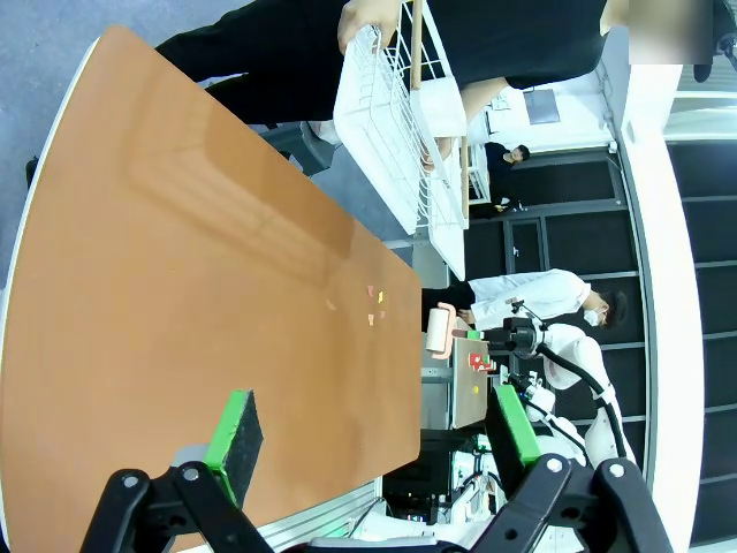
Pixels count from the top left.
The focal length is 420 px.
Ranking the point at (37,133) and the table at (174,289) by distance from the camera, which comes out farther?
The point at (37,133) lies farther out.
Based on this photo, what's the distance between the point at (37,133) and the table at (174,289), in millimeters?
About 932 mm, straight-line.
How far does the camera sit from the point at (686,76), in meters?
2.571 m, roughly.
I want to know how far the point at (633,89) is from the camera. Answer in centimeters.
Maybe 264.2 cm.
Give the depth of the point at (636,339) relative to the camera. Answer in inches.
About 118.0 in.
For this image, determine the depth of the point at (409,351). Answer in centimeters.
Roughly 118.7 cm.
